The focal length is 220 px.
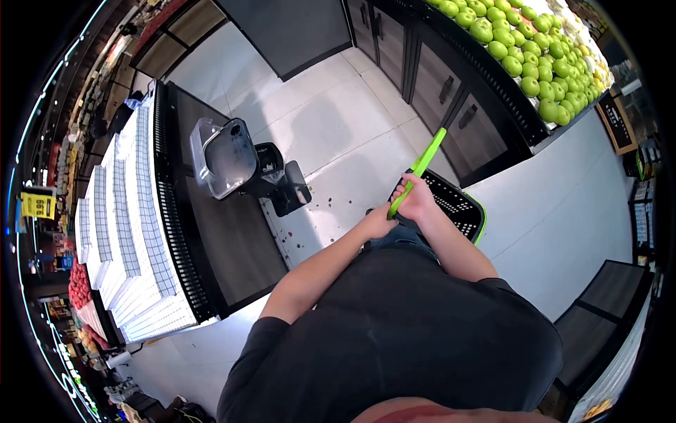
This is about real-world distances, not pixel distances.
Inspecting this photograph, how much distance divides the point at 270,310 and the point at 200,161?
689mm

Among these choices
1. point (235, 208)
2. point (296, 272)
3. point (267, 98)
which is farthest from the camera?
point (267, 98)

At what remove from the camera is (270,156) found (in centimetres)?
110.9

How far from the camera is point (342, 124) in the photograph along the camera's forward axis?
156.4 centimetres

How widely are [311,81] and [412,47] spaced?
3.395 ft

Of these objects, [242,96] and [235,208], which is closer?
[235,208]

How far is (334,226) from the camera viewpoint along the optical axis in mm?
1543

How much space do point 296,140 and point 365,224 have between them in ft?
4.447

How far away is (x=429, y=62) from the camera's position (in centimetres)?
81.0

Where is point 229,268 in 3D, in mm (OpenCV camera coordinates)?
(-561, 252, 974)

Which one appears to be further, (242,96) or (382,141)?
(242,96)

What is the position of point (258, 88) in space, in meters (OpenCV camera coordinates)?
(-0.783, -1.255, 1.697)

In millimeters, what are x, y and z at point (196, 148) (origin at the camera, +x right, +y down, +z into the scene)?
(-575, -283, 693)

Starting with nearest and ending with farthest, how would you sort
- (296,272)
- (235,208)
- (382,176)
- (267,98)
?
(296,272), (235,208), (382,176), (267,98)

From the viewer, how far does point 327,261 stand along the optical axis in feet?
1.471

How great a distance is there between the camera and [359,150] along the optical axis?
5.120 feet

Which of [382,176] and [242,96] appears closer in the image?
[382,176]

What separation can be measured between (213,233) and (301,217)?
2.357 feet

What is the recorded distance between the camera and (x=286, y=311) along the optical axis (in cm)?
32.3

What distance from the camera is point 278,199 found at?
1.610 m

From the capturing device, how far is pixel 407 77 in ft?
3.790

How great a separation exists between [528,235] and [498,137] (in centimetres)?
184.2

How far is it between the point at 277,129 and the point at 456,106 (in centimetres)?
142.2
